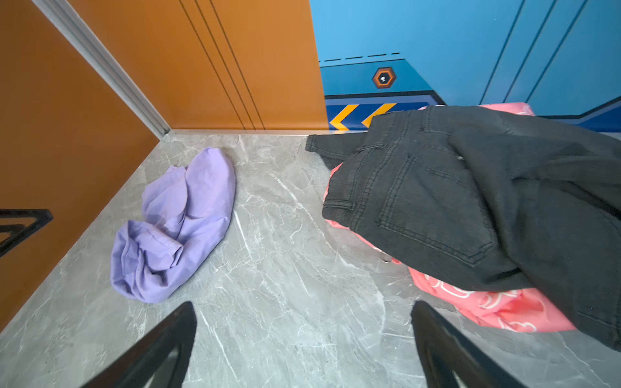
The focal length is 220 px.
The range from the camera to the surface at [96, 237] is 54.1 centimetres.
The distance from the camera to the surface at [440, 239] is 25.9 centimetres.
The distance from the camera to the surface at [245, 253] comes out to 42.2 centimetres.
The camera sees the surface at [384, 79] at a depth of 45.8 centimetres.
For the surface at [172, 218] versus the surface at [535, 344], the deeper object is the surface at [172, 218].
